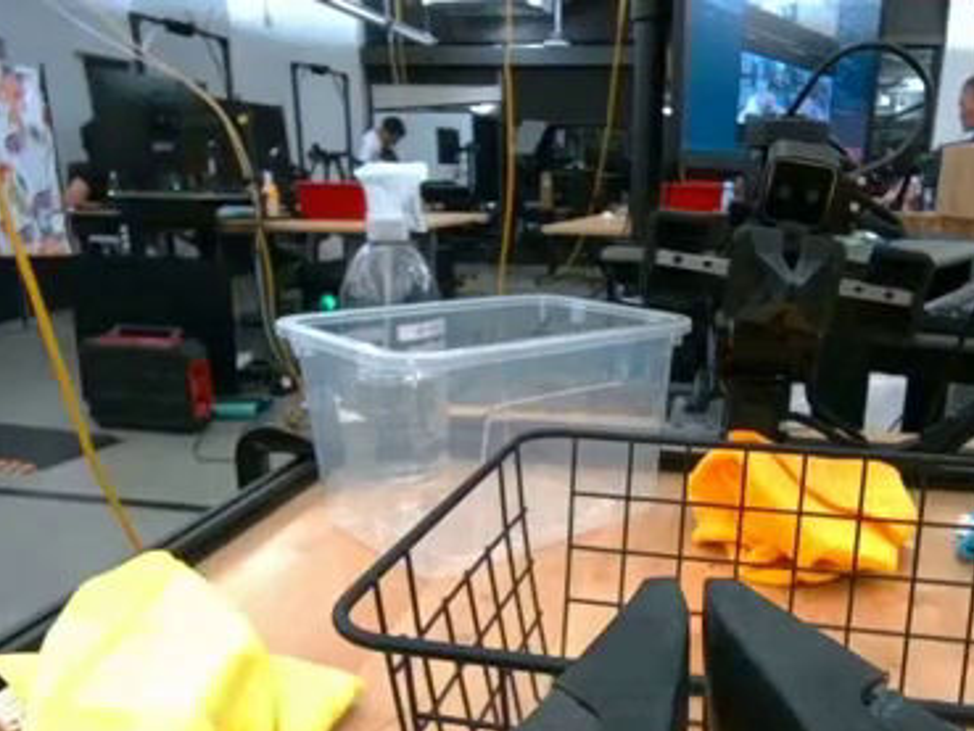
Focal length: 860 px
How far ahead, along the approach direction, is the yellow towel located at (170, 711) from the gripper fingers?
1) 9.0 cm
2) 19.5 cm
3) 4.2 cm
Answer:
2
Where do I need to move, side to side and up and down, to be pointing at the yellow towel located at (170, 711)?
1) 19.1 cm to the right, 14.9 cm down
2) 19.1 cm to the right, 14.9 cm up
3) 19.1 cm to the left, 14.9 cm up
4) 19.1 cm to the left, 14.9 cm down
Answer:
4
